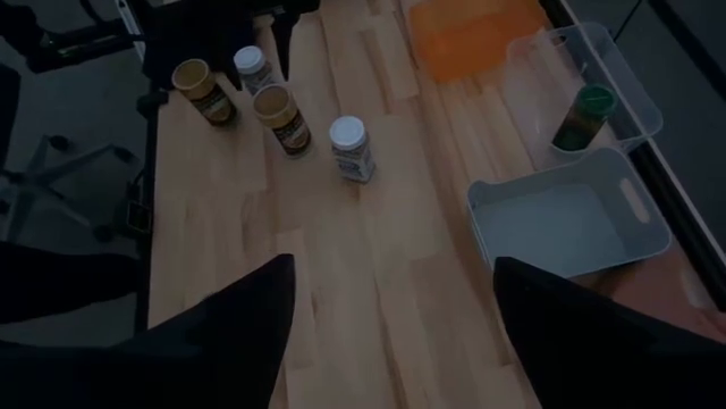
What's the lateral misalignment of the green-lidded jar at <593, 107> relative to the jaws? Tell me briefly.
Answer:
Looks like 0.259 m right.
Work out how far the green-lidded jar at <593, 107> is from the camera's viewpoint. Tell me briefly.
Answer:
Roughly 0.438 m from the viewpoint.
